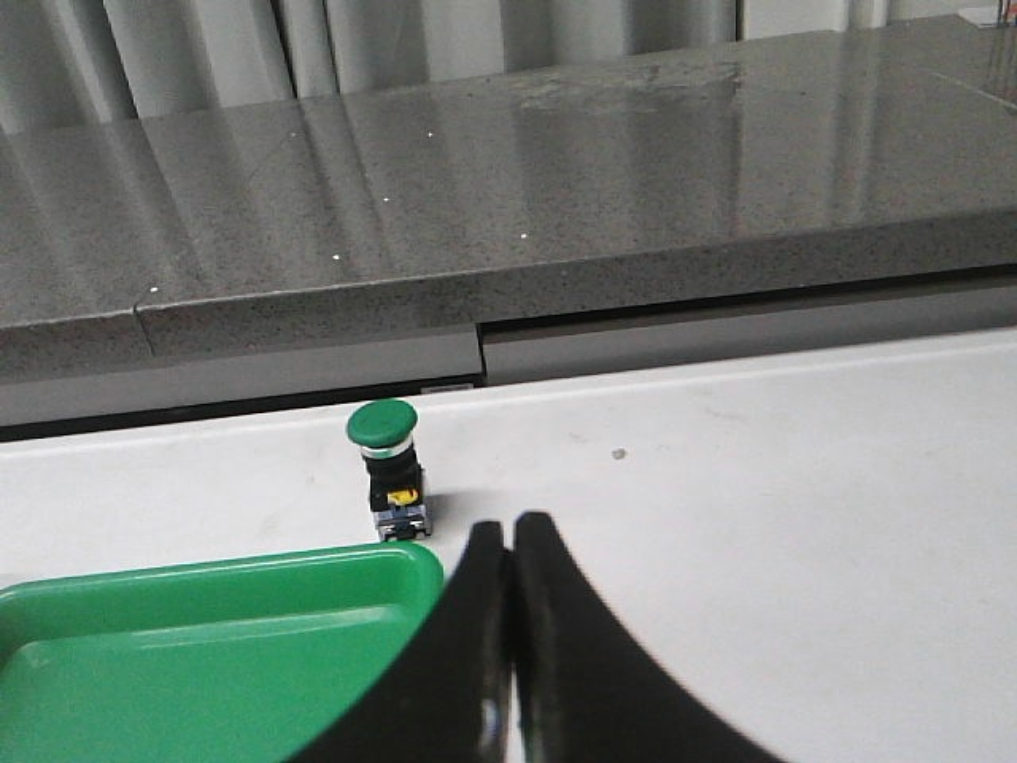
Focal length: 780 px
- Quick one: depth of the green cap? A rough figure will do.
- 419 mm
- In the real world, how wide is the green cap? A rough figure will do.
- 36 mm
